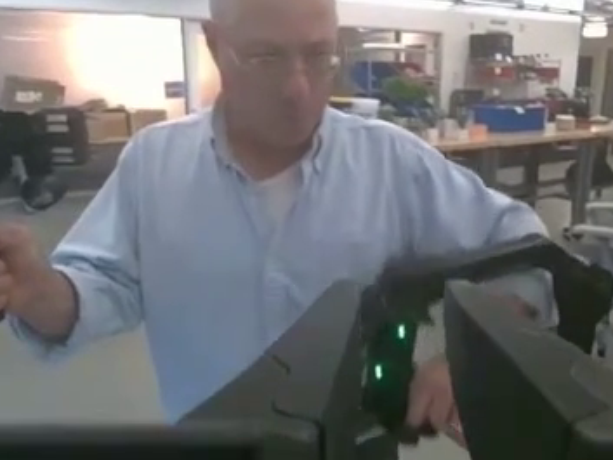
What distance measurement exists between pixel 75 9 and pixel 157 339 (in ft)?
14.149

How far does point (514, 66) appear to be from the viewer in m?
4.802

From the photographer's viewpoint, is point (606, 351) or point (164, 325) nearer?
point (164, 325)

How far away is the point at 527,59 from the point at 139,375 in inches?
156.93

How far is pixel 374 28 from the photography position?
4823 mm

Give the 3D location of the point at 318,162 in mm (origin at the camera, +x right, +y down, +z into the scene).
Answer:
(14, -76, 632)

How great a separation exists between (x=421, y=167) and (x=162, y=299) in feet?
1.098

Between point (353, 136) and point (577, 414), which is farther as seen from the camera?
point (353, 136)

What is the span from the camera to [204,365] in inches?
26.52

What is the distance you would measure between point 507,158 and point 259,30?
168.95 inches

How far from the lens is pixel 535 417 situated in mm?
66

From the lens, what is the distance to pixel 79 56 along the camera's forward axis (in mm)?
4462

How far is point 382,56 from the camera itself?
15.925 ft

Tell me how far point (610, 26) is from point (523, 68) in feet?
2.661

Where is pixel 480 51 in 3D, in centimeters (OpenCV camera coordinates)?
(151.2, -155.7, 480.4)

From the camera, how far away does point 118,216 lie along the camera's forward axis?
2.146ft

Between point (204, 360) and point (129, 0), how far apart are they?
14.237ft

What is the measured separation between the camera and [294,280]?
2.081 ft

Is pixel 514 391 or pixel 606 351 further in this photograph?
pixel 606 351

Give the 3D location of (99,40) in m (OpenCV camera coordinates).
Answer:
(-1.599, -1.474, 4.487)

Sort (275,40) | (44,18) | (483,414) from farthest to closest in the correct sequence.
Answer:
(44,18), (275,40), (483,414)

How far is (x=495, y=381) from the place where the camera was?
0.078 metres

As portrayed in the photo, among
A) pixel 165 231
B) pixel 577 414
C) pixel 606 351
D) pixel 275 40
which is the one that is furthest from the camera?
pixel 606 351
